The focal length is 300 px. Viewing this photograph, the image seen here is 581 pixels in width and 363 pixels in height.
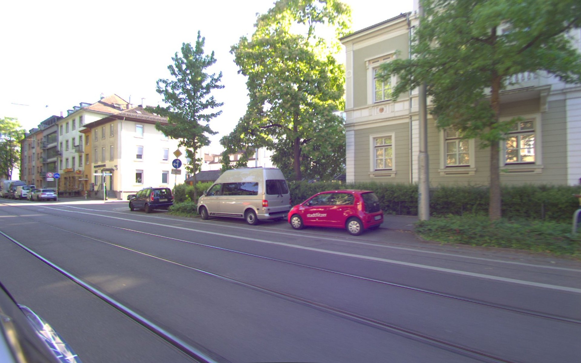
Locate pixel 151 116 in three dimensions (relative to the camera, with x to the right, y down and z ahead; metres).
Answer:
(-18.11, -8.46, 40.75)

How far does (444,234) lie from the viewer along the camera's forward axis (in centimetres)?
840

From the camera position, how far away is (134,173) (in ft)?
125

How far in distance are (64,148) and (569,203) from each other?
2612 inches

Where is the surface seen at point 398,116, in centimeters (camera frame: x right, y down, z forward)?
(579, -321, 1551)

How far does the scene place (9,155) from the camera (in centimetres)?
7697

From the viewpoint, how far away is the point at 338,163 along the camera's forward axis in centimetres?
2181

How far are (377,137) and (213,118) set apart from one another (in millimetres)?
9516

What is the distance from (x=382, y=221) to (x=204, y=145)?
38.8ft

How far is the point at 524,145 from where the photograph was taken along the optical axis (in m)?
12.2

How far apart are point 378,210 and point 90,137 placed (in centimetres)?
4841

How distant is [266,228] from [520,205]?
9.30 meters

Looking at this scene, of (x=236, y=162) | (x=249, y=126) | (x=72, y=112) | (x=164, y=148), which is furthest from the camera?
(x=72, y=112)

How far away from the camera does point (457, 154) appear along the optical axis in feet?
45.8

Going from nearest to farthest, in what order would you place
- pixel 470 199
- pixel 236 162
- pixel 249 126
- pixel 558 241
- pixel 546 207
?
pixel 558 241
pixel 546 207
pixel 470 199
pixel 249 126
pixel 236 162

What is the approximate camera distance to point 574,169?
36.5ft

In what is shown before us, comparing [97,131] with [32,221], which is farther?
[97,131]

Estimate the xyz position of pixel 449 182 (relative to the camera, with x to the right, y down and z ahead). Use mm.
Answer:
(7502, 95, 13838)

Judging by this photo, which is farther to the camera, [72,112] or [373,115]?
[72,112]

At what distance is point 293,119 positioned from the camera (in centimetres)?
1971

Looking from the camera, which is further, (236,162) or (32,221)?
(236,162)

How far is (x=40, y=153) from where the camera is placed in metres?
65.0

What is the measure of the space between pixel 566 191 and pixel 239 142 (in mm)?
16775
